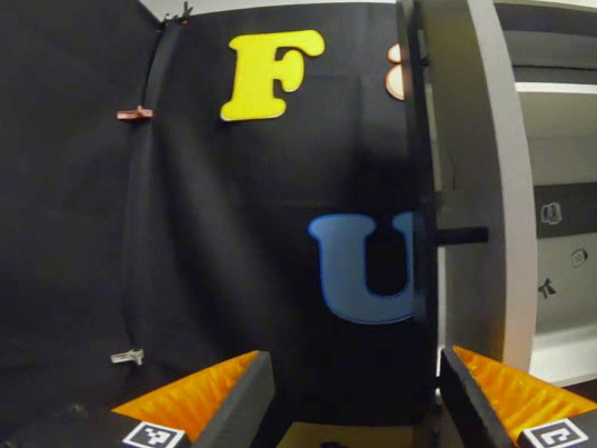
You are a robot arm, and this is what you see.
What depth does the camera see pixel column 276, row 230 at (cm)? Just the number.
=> 88.4
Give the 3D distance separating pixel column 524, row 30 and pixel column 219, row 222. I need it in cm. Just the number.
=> 81.4
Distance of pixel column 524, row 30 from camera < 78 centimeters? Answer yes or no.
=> Yes
